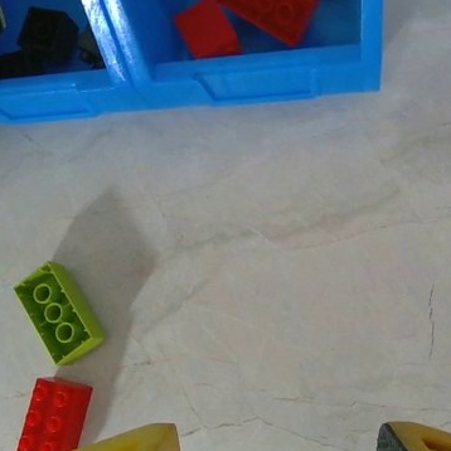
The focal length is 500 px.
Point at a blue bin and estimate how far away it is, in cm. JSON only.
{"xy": [130, 0], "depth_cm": 27.8}
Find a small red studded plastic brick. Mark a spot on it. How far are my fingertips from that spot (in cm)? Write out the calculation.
Where the fingertips would meet: at (279, 450), depth ≈ 9.3 cm
Small red studded plastic brick: at (205, 28), depth ≈ 32.9 cm
Ahead = object depth - fingertip depth = 32.9 - 9.3 = 23.6 cm
Right of the fingertips ≈ -4.5 cm
Down from the fingertips ≈ -19.3 cm
Total distance = √(ahead² + right² + down²) = √(23.6² + (-4.5)² + (-19.3)²) = 30.8 cm
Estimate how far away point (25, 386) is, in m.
0.34
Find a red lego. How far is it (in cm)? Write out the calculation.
Position in the image: (59, 401)
Opposite edges: (26, 421), (80, 436)
Apparent span = √((80 - 26)² + (436 - 421)²) = 56 px
Actual span ≈ 3.6 cm
Distance = focal length × actual span / apparent span = 500 × 3.6 / 56 = 32.1 cm
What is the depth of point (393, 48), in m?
0.34
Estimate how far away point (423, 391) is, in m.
0.30
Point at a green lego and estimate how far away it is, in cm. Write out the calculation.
Position in the image: (54, 302)
Opposite edges: (35, 326), (84, 298)
Apparent span = √((84 - 35)² + (326 - 298)²) = 56 px
Actual span ≈ 3.7 cm
Distance = focal length × actual span / apparent span = 500 × 3.7 / 56 = 33.0 cm
